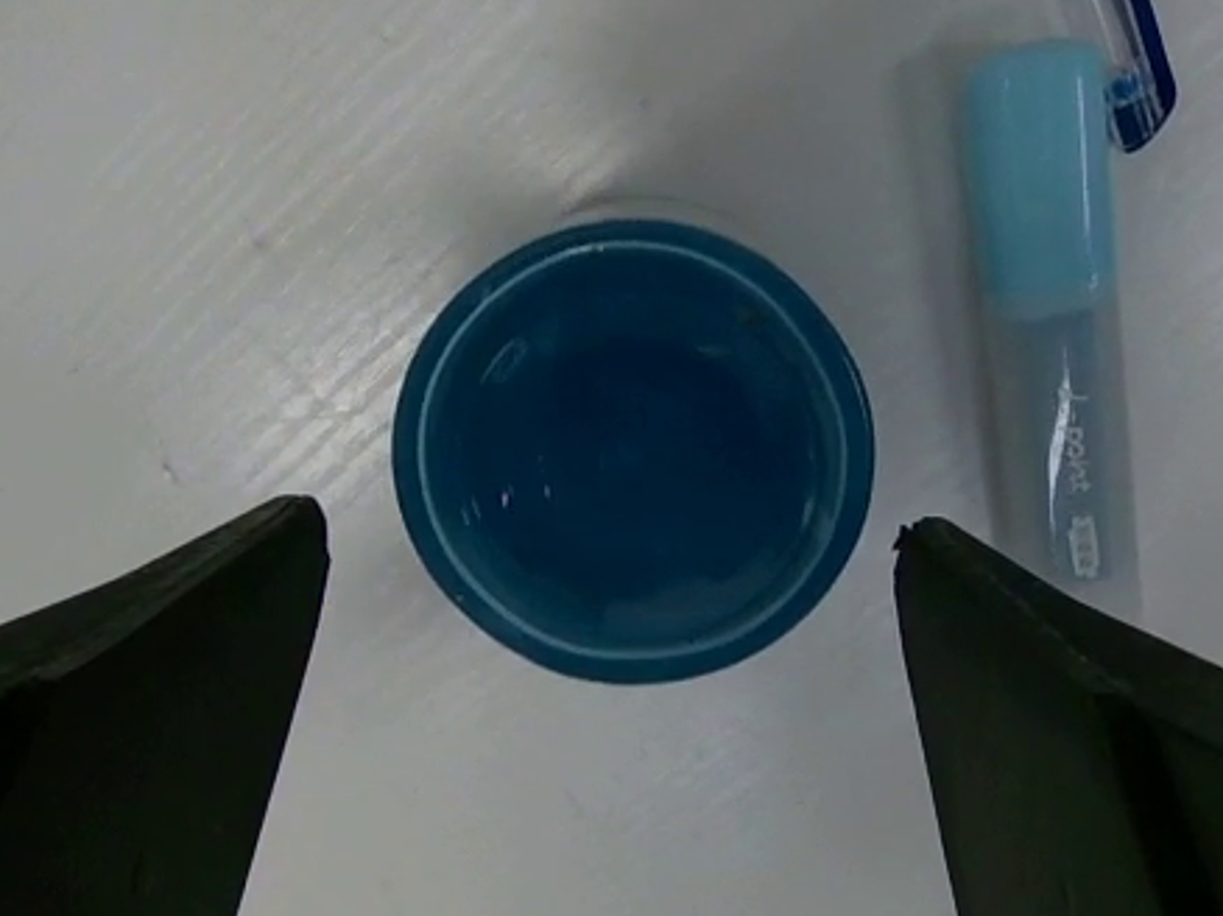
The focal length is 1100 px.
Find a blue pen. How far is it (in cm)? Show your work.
Location: (1034, 96)
Edges: (986, 333), (1117, 325)
Size in the image = √((1117 - 986)² + (333 - 325)²) = 131 px
Actual size ≈ 2.3 cm
Distance from the camera = focal length × actual size / size in the image = 1100 × 2.3 / 131 = 19.3 cm
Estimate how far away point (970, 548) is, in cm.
12.5
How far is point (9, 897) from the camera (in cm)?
8.0
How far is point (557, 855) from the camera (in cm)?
24.0
